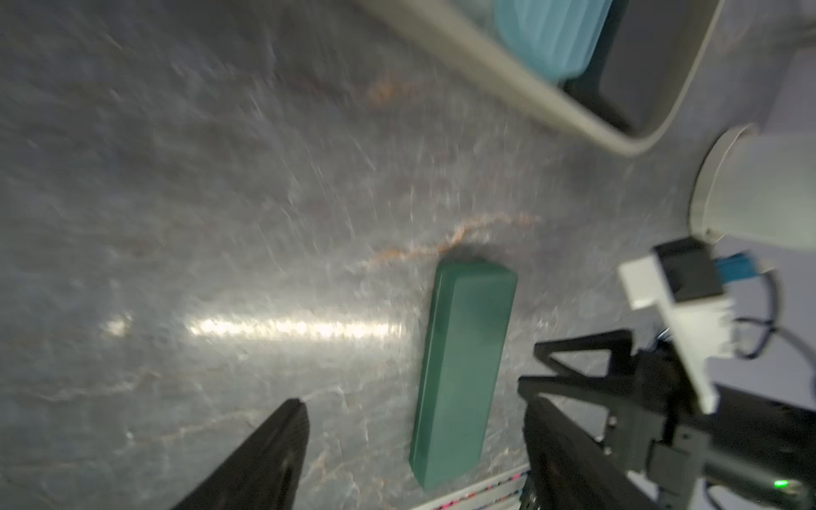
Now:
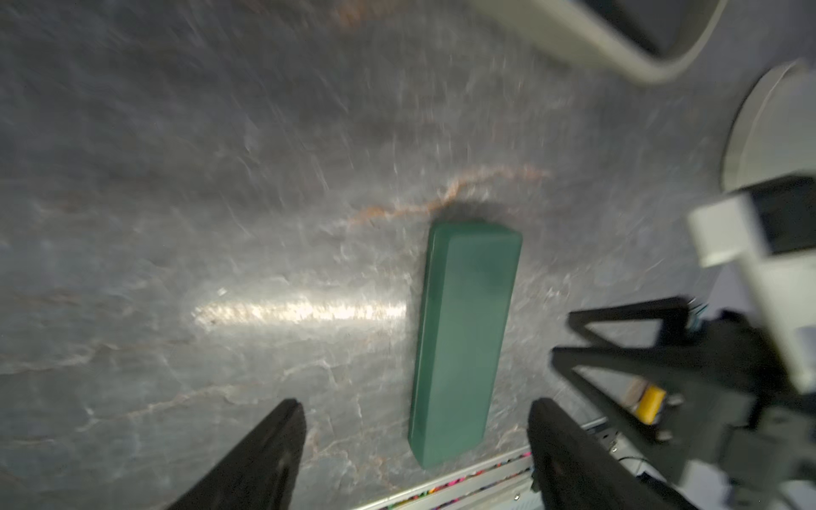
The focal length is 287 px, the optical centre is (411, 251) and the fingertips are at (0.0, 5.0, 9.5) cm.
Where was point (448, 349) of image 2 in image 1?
[451, 376]
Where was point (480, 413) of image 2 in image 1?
[477, 435]
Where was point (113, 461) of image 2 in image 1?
[143, 483]
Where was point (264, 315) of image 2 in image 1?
[291, 345]
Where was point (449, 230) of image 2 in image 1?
[455, 271]
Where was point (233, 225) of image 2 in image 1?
[272, 266]
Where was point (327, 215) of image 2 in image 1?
[351, 257]
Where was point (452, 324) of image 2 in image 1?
[454, 353]
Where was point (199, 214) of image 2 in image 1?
[244, 257]
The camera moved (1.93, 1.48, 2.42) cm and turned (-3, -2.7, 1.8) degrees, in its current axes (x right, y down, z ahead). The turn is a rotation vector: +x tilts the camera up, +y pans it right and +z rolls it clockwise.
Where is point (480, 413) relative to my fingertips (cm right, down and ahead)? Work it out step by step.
In image 1: (477, 435)
Lens distortion: small, but non-square pixels can throw off triangulation
Depth by eye ≈ 25.9 cm
Right of the camera ≈ 6.3 cm
Down from the camera ≈ 13.7 cm
From the fingertips = (right, down, depth) − fingertips = (6.3, 13.7, 25.9) − (0.0, 5.0, 9.5) = (6.3, 8.7, 16.4) cm
Between the fingers? no
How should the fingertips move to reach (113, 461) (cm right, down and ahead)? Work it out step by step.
In image 1: (143, 483)
Lens distortion: small
Corrected for the turn = (143, 483) rotated by (3, 2.7, -1.8) degrees = (183, 458)
Shift in x = 183 − 113 = 70 px
Pixels from centre = 183 − 411 = -228 px
Depth = (focal length × move right − pixels from centre × move ahead) / shift = (287 × 1.93 − (-228) × 2.42) / 70 = (553.91 − (-551.76)) / 70 = 1105.67 / 70 = 15.8 cm
Right of the camera ≈ -16.5 cm
Down from the camera ≈ 10.9 cm
From the fingertips = (right, down, depth) − fingertips = (-16.5, 10.9, 15.8) − (0.0, 5.0, 9.5) = (-16.5, 5.9, 6.3) cm
Between the fingers? no
